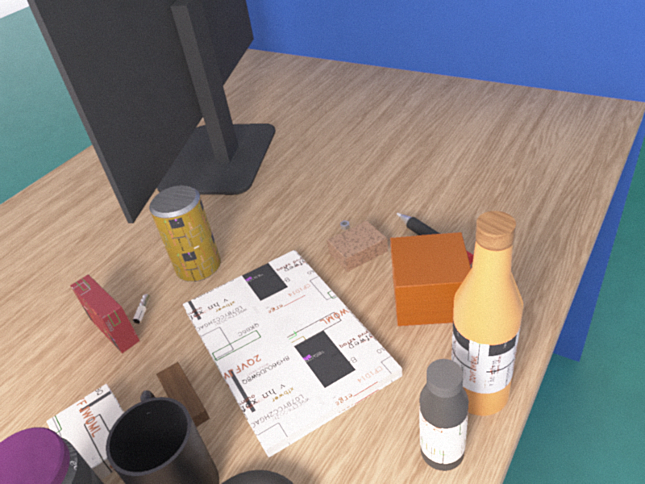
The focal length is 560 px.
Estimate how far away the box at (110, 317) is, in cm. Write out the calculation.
True size ≈ 10.8 cm
Edge pixels: (77, 281), (134, 344)
Size in pixels = √((134 − 77)² + (344 − 281)²) = 85 px
Distance = focal length × true size / size in pixels = 560 × 10.8 / 85 = 71.2 cm
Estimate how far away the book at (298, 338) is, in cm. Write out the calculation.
True size ≈ 16.7 cm
Edge pixels: (226, 380), (349, 310)
Size in pixels = √((349 − 226)² + (380 − 310)²) = 142 px
Distance = focal length × true size / size in pixels = 560 × 16.7 / 142 = 65.9 cm
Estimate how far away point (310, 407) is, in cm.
58.6
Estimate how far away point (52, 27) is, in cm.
57.2
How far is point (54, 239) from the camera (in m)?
0.892
